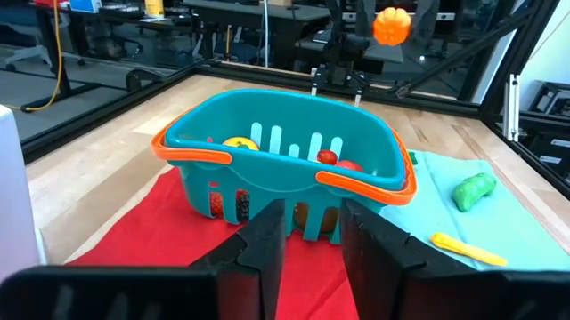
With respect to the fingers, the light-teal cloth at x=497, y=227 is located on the right.
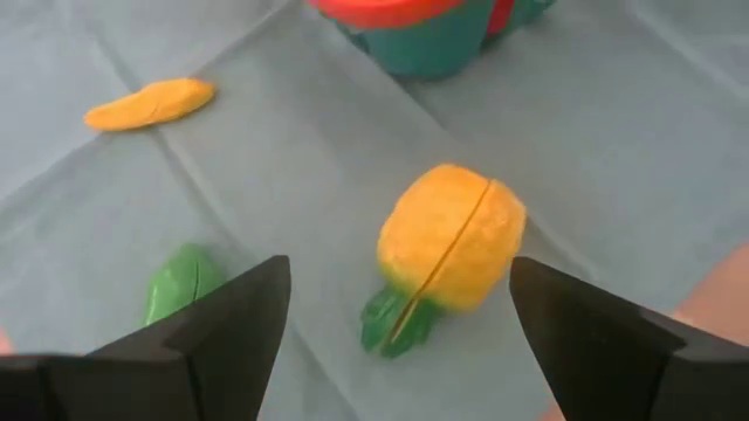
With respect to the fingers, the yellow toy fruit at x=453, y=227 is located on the right.
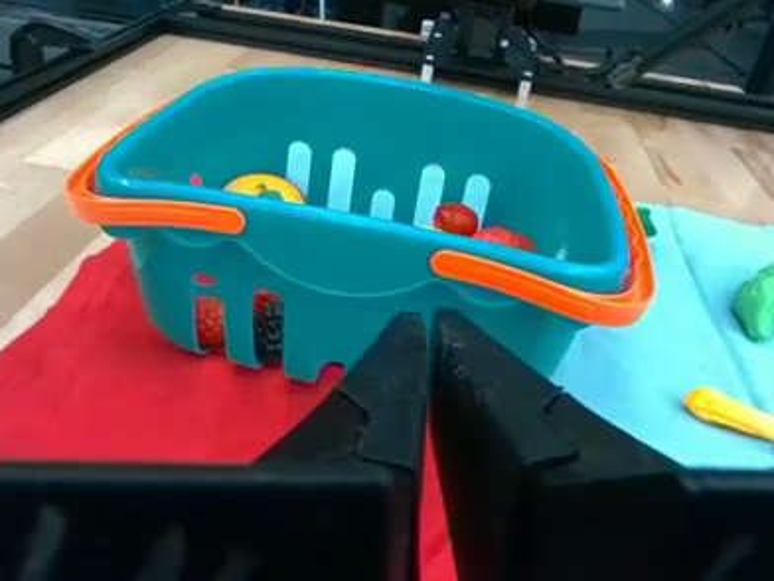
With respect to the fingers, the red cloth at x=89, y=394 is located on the left.
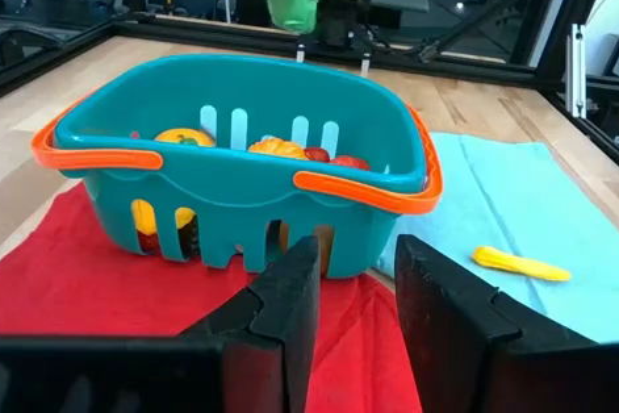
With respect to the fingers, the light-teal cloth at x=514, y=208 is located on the right.
